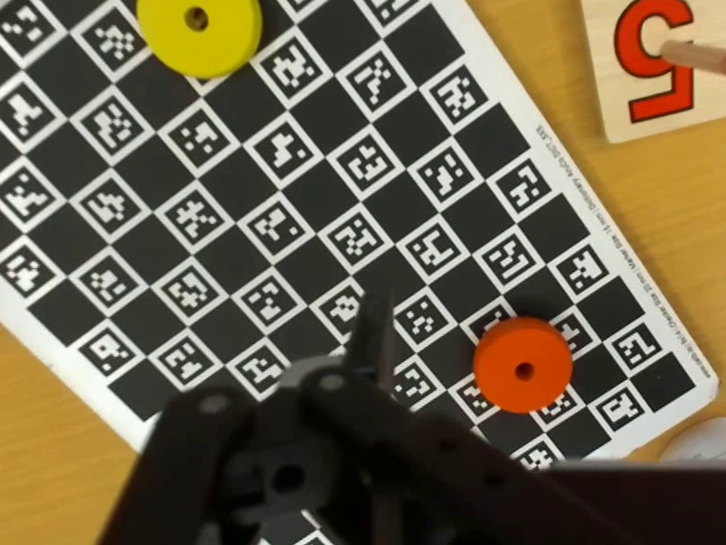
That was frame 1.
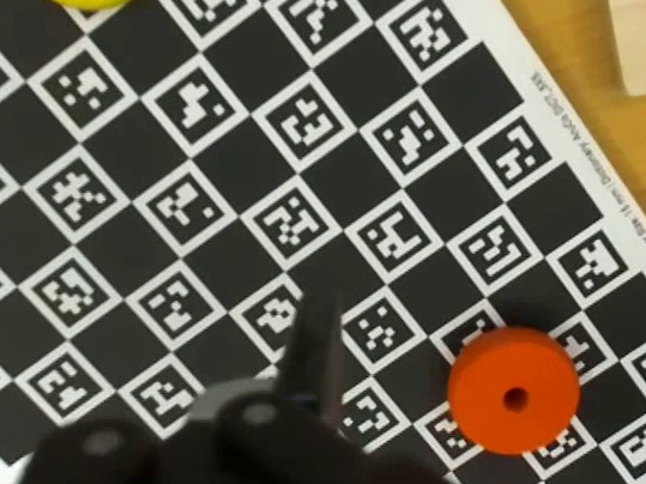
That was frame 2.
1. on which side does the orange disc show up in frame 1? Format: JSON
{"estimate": "right"}
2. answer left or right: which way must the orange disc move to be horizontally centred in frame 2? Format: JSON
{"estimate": "left"}
